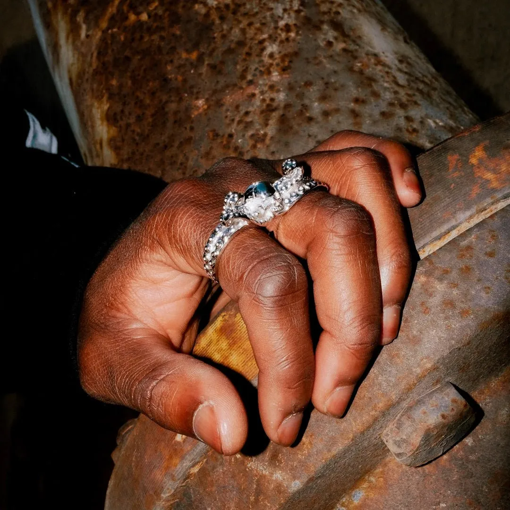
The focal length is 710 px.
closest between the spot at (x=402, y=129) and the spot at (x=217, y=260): The spot at (x=217, y=260).
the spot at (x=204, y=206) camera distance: 24 centimetres.
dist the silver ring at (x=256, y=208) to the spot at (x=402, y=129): 11 centimetres.
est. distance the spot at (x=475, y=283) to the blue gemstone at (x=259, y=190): 8 centimetres.
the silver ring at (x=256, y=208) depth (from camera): 23 centimetres.
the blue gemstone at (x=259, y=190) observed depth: 23 centimetres.
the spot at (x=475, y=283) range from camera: 23 centimetres.
